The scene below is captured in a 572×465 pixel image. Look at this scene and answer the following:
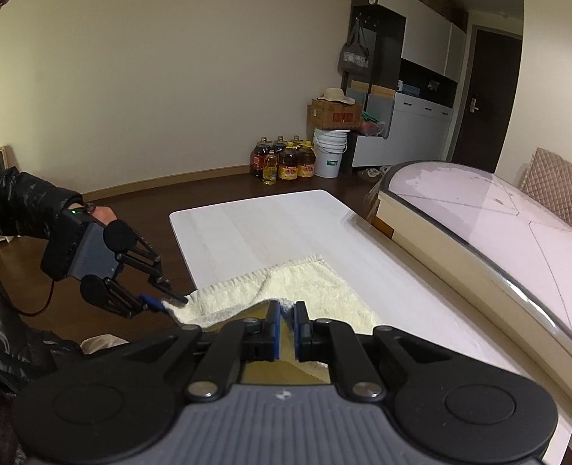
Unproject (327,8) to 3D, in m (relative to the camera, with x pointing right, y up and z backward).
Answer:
(0.358, 1.939, -1.814)

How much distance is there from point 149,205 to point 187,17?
141.1cm

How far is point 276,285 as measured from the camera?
0.398 m

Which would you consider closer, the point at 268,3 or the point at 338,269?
the point at 338,269

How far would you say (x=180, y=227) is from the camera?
0.498 metres

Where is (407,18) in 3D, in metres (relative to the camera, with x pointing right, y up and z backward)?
(1.129, 2.004, -1.849)

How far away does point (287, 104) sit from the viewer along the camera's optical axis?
2.214 m

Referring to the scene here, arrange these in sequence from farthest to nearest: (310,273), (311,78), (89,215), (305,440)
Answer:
(311,78)
(310,273)
(89,215)
(305,440)

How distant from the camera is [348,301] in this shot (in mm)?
385

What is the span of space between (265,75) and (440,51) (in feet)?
6.400

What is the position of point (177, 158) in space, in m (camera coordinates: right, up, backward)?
(-0.853, 0.587, -2.044)

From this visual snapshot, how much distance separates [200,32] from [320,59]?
3.453ft

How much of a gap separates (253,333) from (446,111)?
11.712 feet

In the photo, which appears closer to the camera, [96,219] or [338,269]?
[96,219]

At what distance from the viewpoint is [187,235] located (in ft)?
1.573

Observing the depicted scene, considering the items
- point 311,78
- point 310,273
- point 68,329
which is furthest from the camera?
point 311,78

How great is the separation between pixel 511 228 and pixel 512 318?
24.2cm

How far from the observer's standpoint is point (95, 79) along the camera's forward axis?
139.0cm

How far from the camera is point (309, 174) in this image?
239.6cm

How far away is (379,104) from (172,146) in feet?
6.429

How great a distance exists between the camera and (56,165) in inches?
60.71

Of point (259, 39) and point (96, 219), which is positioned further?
point (259, 39)

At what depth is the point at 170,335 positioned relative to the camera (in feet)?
0.266
